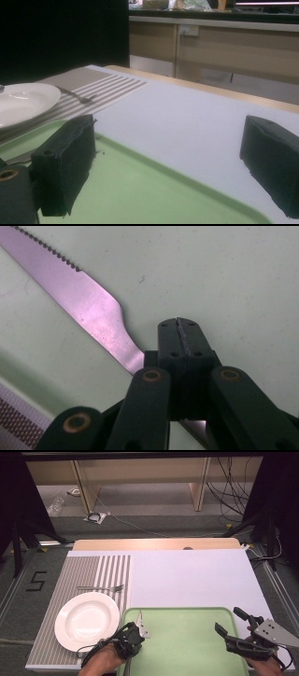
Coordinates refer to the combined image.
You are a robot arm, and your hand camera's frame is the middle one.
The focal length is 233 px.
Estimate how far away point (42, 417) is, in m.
0.115
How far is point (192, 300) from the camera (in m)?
0.112
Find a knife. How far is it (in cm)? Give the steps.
Location: (70, 292)
Endpoints: (47, 292), (75, 264)
Size in the image = √((75 − 47)² + (292 − 264)²) = 40 px
Real size ≈ 2.0 cm
Depth = focal length × real size ÷ size in the image = 233 × 2.0 ÷ 40 = 11.7 cm
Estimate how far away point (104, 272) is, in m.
0.117
